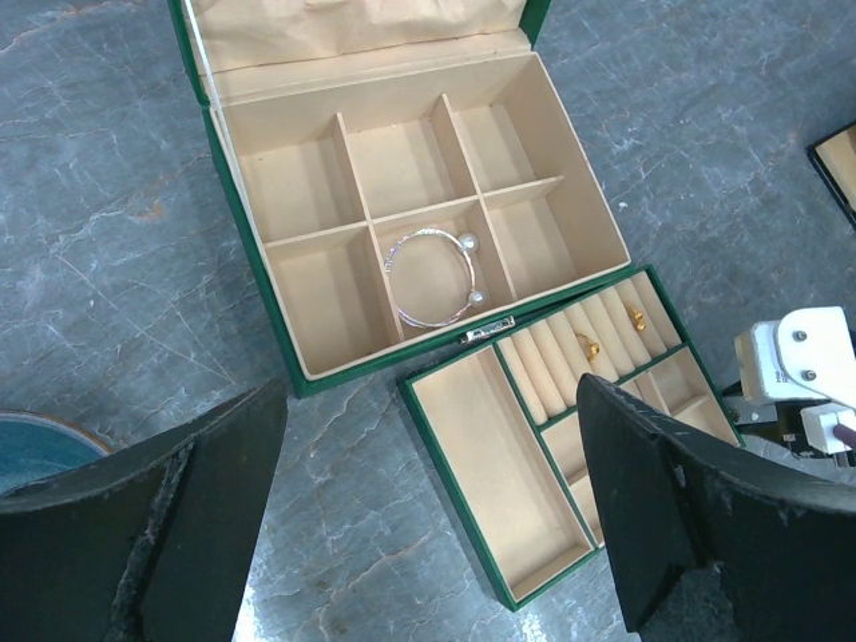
What lateral correction lines the TCP up with the small gold earring @ (x=593, y=347)?
=> right by 11.2 cm
Robot, how far forward along the gripper's axis is the small gold earring @ (x=593, y=347) from your fingertips?
=> 14.0 cm
